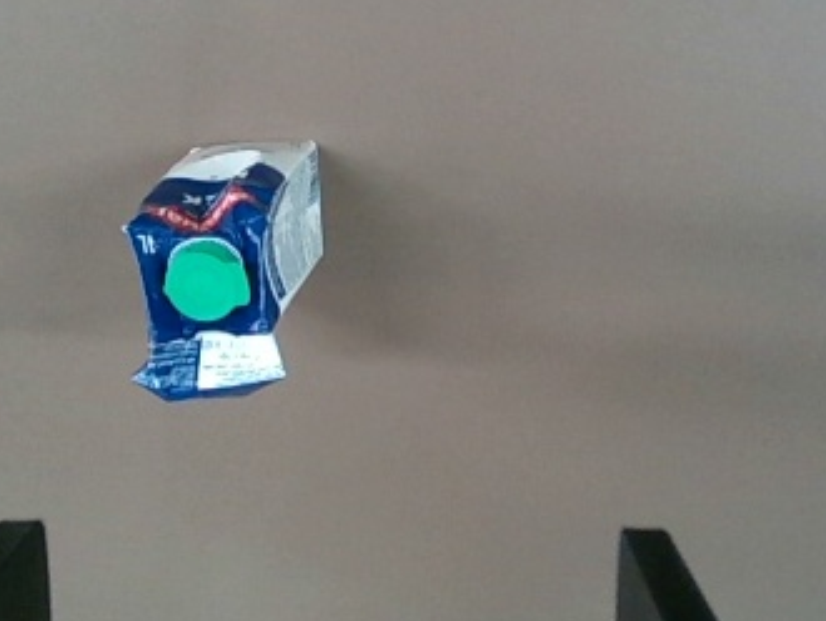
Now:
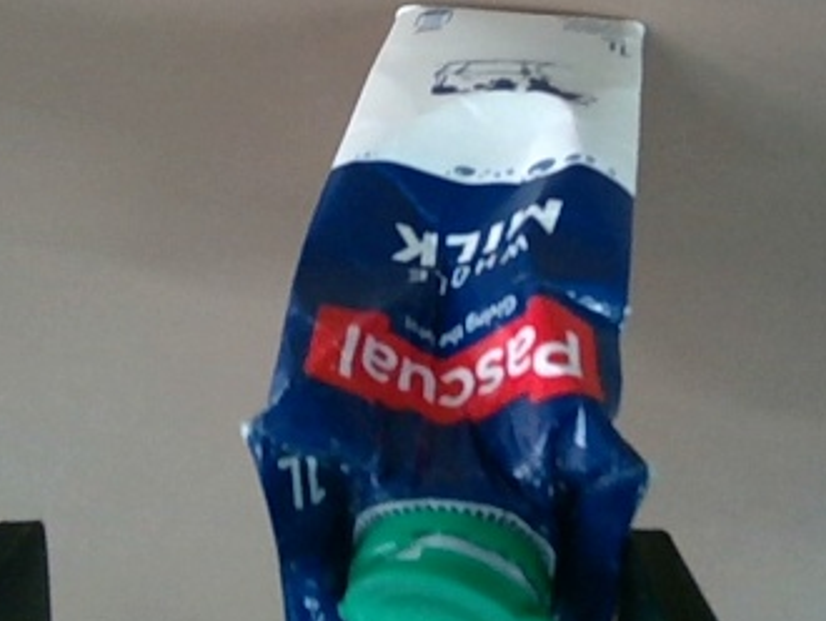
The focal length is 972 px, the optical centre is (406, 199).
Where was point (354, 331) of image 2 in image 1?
[163, 209]
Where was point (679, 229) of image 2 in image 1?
[361, 252]
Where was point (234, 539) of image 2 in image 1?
[126, 542]
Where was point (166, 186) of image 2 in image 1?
[71, 275]
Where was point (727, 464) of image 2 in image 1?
[426, 404]
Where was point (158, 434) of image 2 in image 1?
[70, 461]
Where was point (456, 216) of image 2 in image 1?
[211, 190]
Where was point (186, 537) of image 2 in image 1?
[93, 548]
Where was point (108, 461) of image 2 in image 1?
[36, 493]
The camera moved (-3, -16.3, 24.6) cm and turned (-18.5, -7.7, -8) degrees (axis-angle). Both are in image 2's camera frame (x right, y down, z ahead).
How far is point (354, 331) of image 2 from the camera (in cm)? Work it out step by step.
In image 1: (163, 209)
Lens distortion: small
Without the rotation = (163, 209) rotated by (18.5, 7.7, 8) degrees = (313, -137)
Parallax in y = -137 − 331 = -468 px
Pixels from centre = -137 − 199 = -336 px
Depth = (focal length × move down − pixels from centre × move ahead) / parallax = (972 × (-16.3) − (-336) × 24.6) / (-468) = (-15843.6 − (-8265.6)) / (-468) = -7578 / (-468) = 16.2 cm
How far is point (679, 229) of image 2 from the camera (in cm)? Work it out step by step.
In image 1: (361, 252)
Lens distortion: small
Without the rotation = (361, 252) rotated by (18.5, 7.7, 8) degrees = (509, -66)
Parallax in y = -66 − 229 = -295 px
Pixels from centre = -66 − 199 = -265 px
Depth = (focal length × move down − pixels from centre × move ahead) / parallax = (972 × (-16.3) − (-265) × 24.6) / (-295) = (-15843.6 − (-6519)) / (-295) = -9324.6 / (-295) = 31.6 cm
